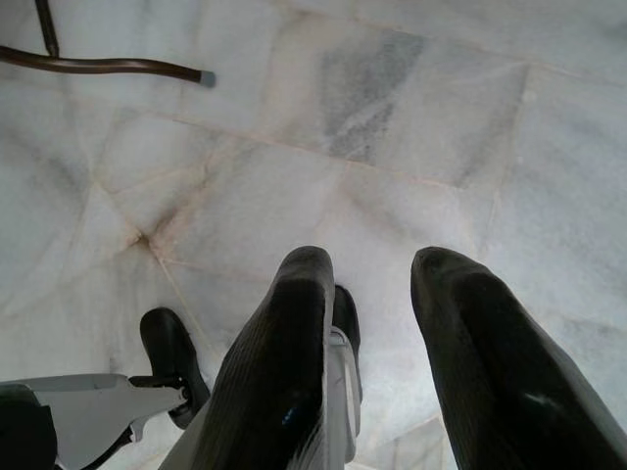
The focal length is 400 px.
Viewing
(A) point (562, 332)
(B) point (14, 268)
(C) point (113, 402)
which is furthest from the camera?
(B) point (14, 268)

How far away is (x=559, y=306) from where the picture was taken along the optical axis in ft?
2.063

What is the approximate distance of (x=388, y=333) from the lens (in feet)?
2.107

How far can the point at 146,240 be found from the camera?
689 millimetres

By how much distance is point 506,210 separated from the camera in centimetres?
65.2

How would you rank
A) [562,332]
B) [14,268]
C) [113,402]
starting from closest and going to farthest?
[113,402] < [562,332] < [14,268]

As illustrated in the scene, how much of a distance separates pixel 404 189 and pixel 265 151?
0.809 feet

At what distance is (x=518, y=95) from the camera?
0.673 metres

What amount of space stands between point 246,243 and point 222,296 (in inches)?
3.84

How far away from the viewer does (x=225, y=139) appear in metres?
0.700

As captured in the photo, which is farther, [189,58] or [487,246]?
[189,58]

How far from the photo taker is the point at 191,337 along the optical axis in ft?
2.189

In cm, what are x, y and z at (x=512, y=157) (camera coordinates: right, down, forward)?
(33.2, -12.4, 66.1)

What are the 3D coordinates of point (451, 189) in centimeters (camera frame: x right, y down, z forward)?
(22.8, -7.0, 66.1)

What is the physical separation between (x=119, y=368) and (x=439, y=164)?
641mm

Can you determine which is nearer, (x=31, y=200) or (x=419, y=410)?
(x=419, y=410)

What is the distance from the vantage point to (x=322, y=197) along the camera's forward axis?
67.6 cm

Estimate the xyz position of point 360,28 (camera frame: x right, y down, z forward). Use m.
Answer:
(0.081, -0.363, 0.707)

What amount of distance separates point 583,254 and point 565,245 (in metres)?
0.030

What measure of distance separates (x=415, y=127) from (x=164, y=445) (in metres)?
0.679

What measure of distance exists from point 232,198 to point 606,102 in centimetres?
65.1

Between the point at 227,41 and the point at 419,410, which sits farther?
the point at 227,41

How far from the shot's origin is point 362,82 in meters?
0.694
